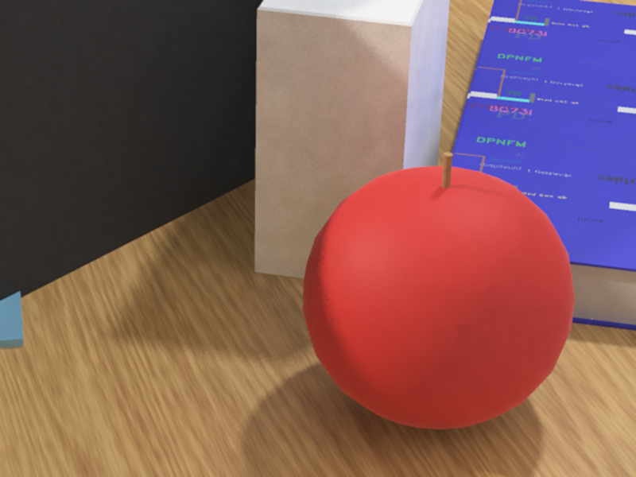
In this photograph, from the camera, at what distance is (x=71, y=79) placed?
53.4cm

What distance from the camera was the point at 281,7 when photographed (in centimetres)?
52.0

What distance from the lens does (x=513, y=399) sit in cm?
47.0

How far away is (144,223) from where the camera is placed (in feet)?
1.93

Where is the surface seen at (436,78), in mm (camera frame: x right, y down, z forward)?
(42, -57, 595)

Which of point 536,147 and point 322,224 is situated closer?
point 322,224

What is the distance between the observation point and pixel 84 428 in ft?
1.61

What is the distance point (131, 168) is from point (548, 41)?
0.21 m

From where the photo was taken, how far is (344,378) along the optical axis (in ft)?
1.55

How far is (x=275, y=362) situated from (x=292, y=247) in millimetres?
52

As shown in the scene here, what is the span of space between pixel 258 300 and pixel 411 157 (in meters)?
0.07

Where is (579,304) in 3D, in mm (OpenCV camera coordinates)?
(86, 22, 545)

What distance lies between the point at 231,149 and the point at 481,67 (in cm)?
11.8

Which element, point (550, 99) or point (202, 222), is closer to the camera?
point (202, 222)

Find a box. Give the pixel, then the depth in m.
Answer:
(339, 110), 0.531 m

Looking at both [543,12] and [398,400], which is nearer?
[398,400]

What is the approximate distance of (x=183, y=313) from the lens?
1.789 feet

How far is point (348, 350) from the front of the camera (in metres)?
0.46
